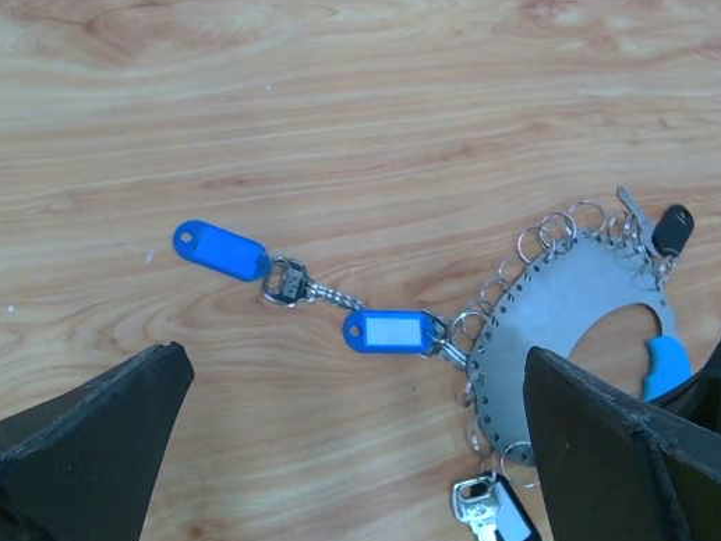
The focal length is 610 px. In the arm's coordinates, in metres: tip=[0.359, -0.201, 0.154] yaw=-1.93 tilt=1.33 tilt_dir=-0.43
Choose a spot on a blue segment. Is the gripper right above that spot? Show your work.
Blue segment: at (218, 248)
Where the gripper would land: (262, 453)
Offset right in the picture ≈ -0.030 m
Offset up in the picture ≈ 0.098 m
Picture right, in the arm's axes = (cos(yaw), sin(yaw)) = (cos(-1.93), sin(-1.93)) = (-0.352, -0.936)
Picture up, in the arm's axes = (-sin(yaw), cos(yaw)) = (0.936, -0.352)
Move = offset right × picture right + offset up × picture up = -0.030 × (-0.352, -0.936) + 0.098 × (0.936, -0.352) = (0.102, -0.006) m
New position = tip + move = (0.359, -0.201) + (0.102, -0.006) = (0.461, -0.207) m
Length of the move = √(0.102² + (-0.006)²) = 0.102 m
Lined up (within 0.02 m)? 0.102 ≥ 0.02, so no
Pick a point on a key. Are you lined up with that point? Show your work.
Key: at (476, 506)
Where the gripper would land: (262, 453)
Offset right in the picture ≈ 0.105 m
Offset up in the picture ≈ -0.020 m
Picture right, in the arm's axes = (cos(yaw), sin(yaw)) = (cos(-1.93), sin(-1.93)) = (-0.352, -0.936)
Picture up, in the arm's axes = (-sin(yaw), cos(yaw)) = (0.936, -0.352)
Move = offset right × picture right + offset up × picture up = 0.105 × (-0.352, -0.936) + (-0.020) × (0.936, -0.352) = (-0.056, -0.091) m
New position = tip + move = (0.359, -0.201) + (-0.056, -0.091) = (0.303, -0.292) m
Length of the move = √((-0.056)² + (-0.091)²) = 0.107 m
Lined up (within 0.02 m)? 0.107 ≥ 0.02, so no
